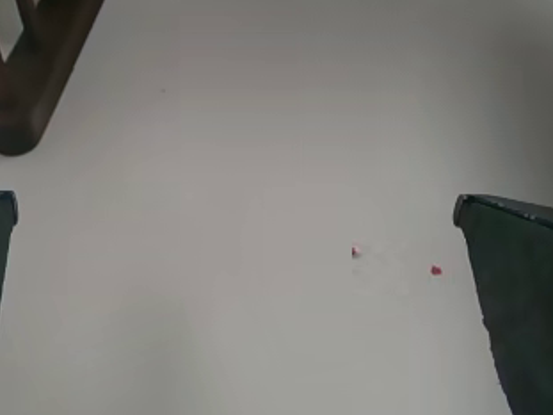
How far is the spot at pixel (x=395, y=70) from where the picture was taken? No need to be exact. Estimated at 32 centimeters.
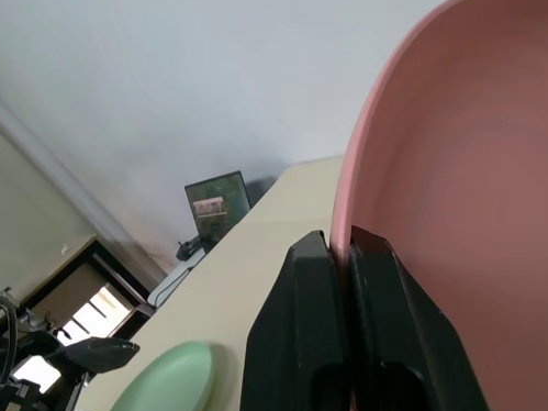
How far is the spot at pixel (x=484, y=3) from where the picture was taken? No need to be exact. Estimated at 12 centimeters.
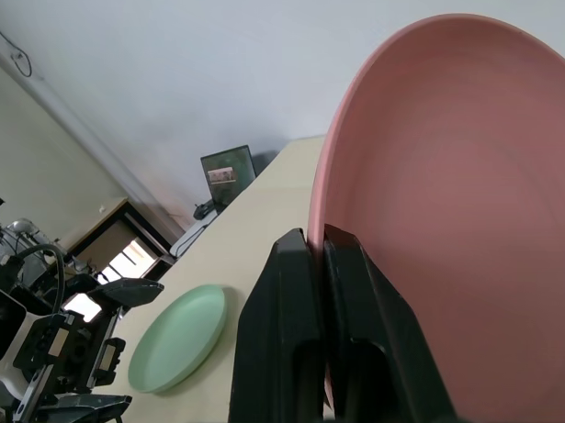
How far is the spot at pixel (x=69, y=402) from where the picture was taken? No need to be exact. Estimated at 24 centimeters.
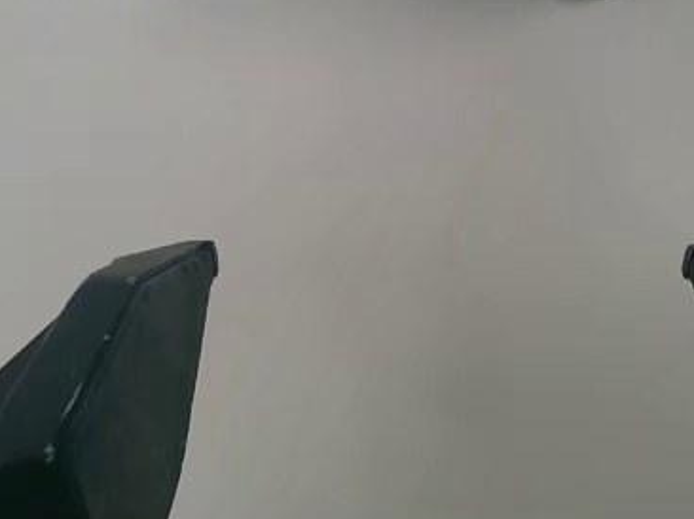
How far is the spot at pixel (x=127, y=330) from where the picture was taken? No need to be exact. Estimated at 7 centimeters.
